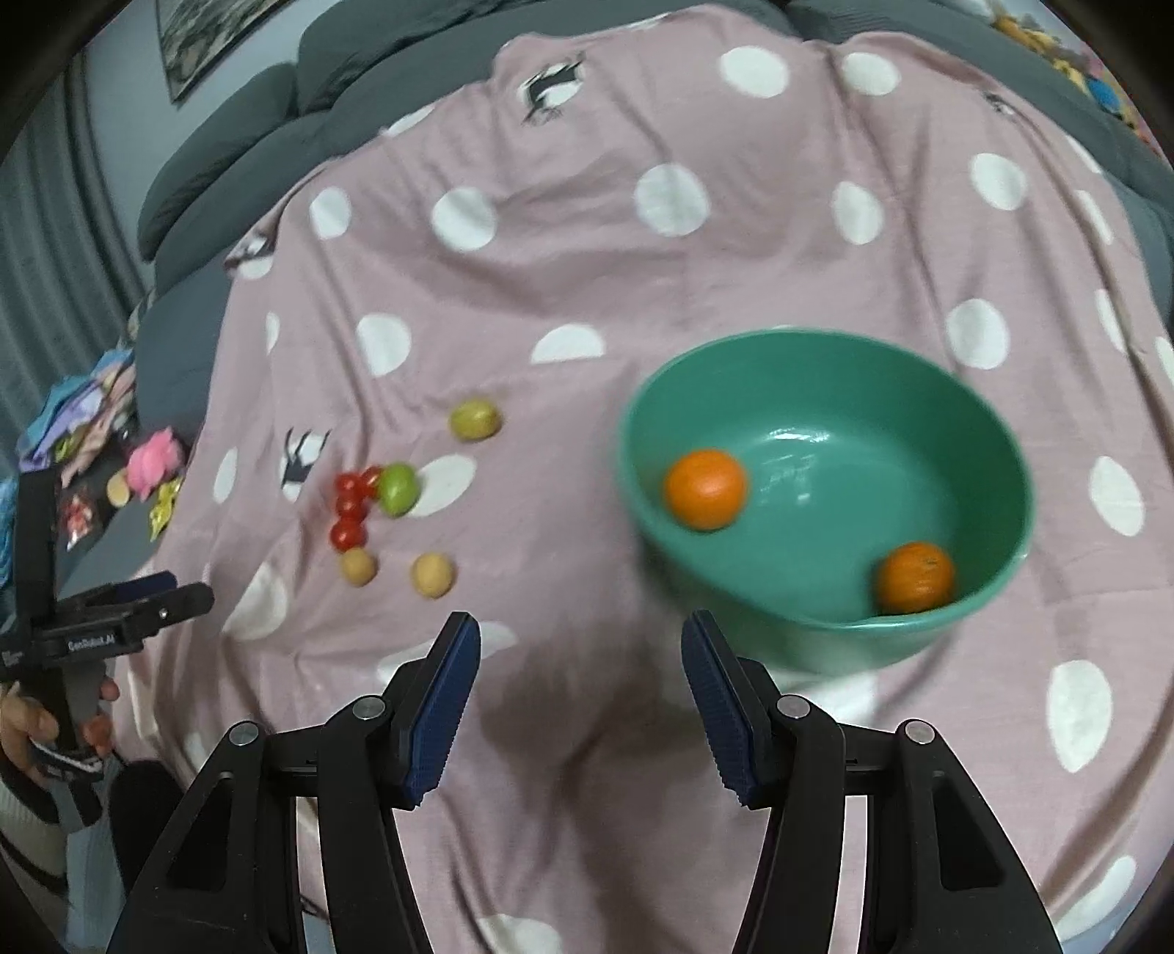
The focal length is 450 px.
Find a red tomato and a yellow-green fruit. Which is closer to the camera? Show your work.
Red tomato: at (348, 534), depth ≈ 30.9 cm
Yellow-green fruit: at (475, 419), depth ≈ 37.1 cm
Compare the depths: 30.9 < 37.1
Closer to the camera: red tomato
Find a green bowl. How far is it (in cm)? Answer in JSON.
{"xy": [866, 452], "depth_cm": 25.3}
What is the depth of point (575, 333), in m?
0.42
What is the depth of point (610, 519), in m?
0.24
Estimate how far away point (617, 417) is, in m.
0.31
